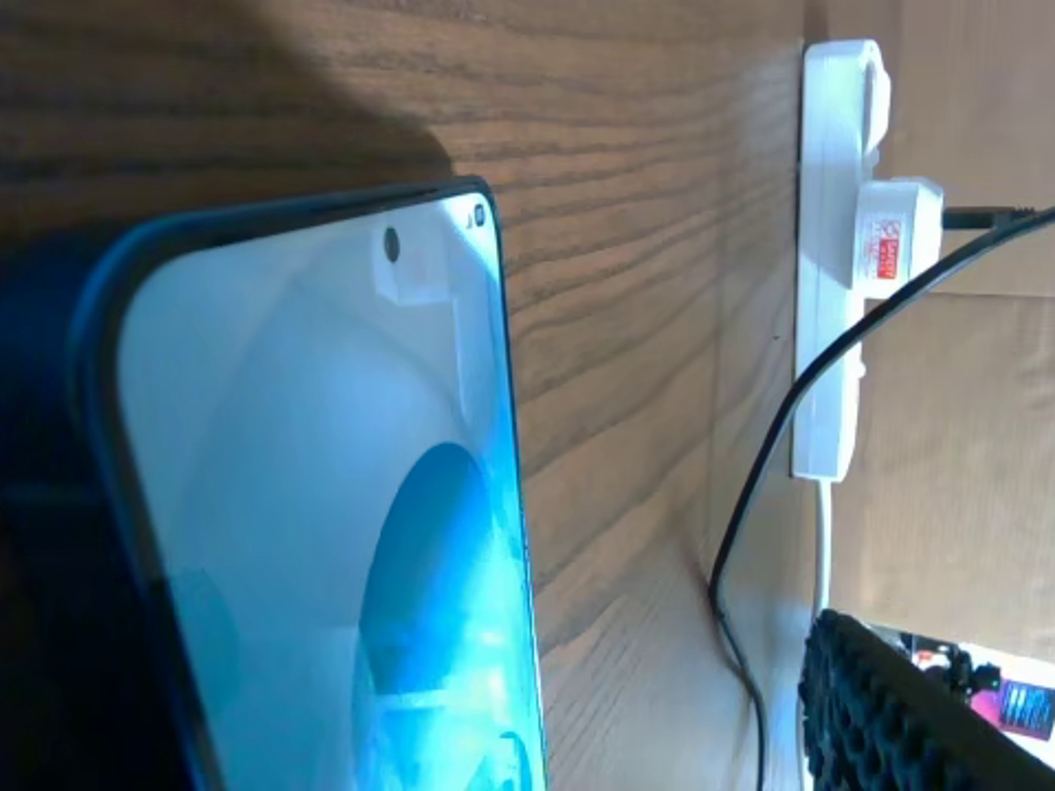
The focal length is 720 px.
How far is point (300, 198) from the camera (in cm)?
8.0
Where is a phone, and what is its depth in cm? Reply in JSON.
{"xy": [256, 460], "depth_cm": 6.2}
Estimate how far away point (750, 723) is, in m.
0.353
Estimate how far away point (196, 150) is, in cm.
7.0
